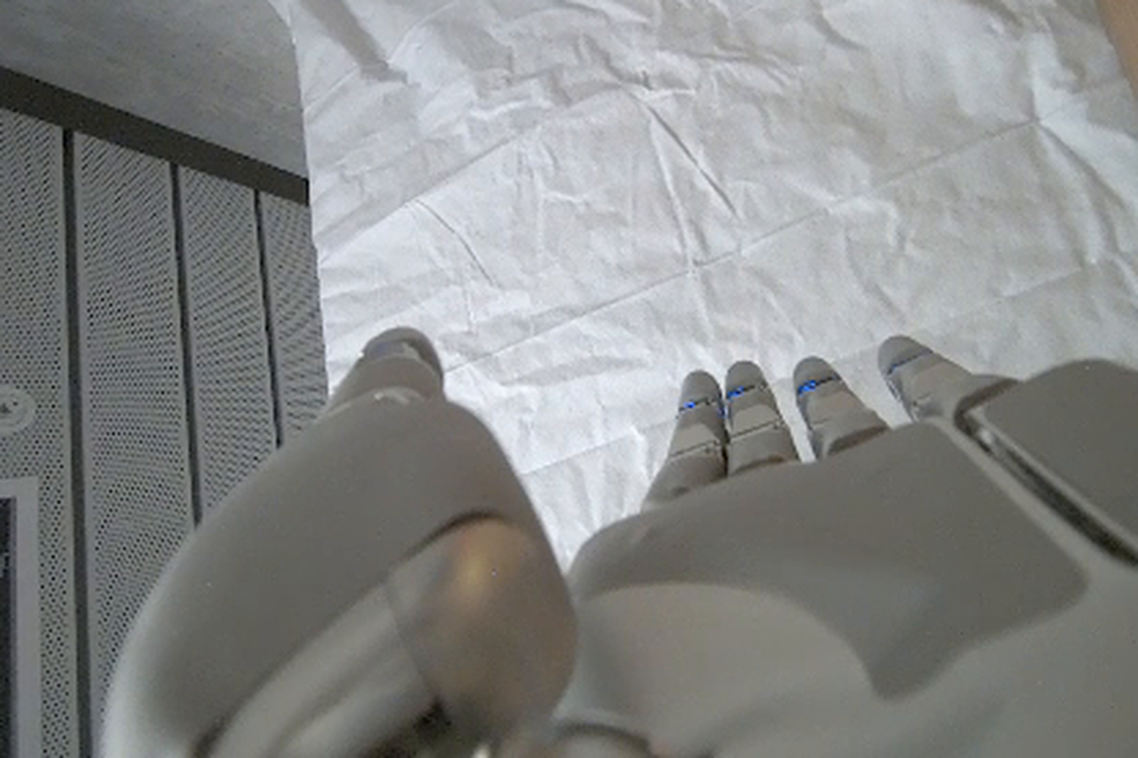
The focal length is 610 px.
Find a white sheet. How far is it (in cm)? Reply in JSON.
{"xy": [723, 121], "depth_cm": 57.7}
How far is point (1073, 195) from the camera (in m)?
0.465
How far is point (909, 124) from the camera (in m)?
0.514
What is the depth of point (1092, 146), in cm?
46.3
